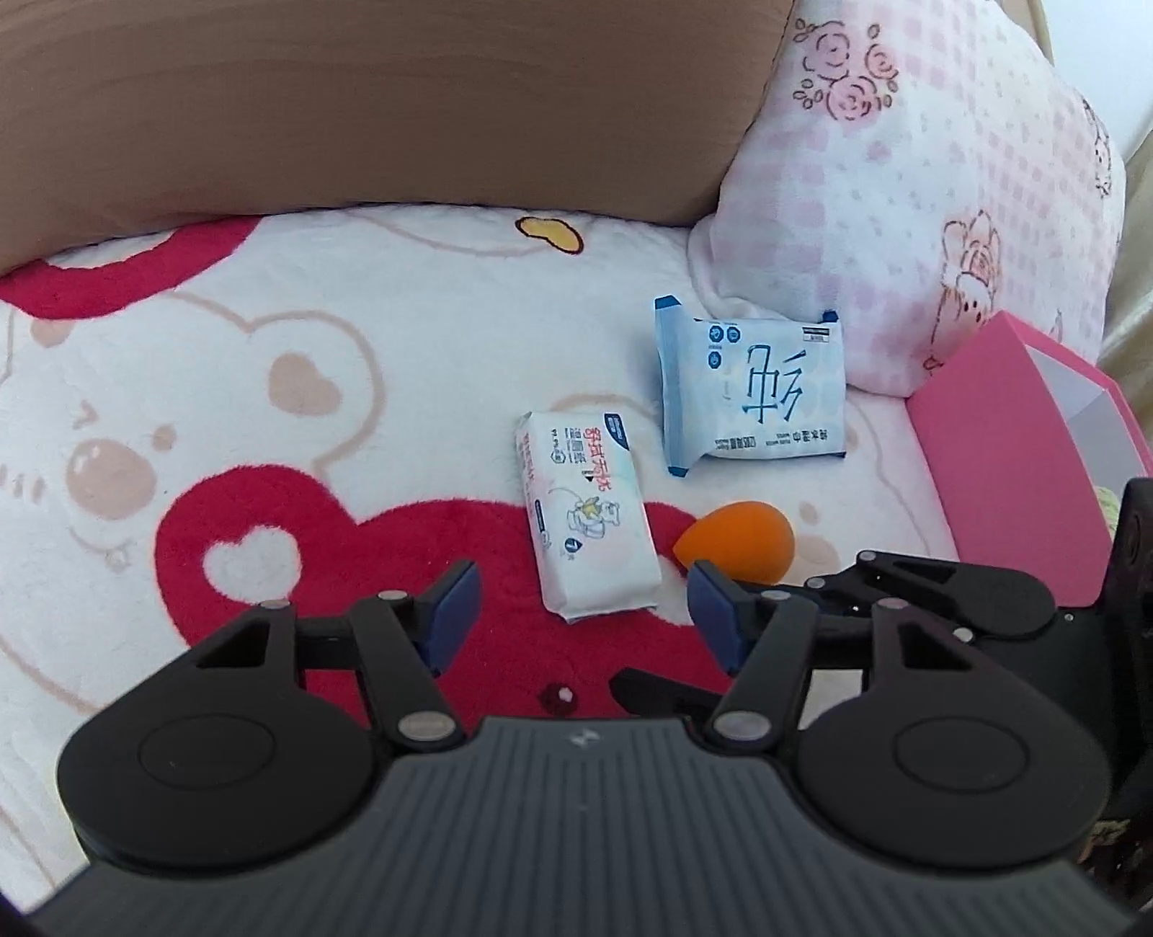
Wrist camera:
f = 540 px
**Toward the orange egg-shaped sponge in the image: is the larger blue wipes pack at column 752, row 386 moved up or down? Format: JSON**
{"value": "down"}

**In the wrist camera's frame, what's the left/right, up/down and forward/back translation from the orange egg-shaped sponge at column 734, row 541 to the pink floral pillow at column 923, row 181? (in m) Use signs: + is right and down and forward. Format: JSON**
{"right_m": 0.164, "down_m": -0.212, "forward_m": 0.062}

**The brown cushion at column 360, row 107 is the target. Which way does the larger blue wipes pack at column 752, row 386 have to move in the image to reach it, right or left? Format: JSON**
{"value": "left"}

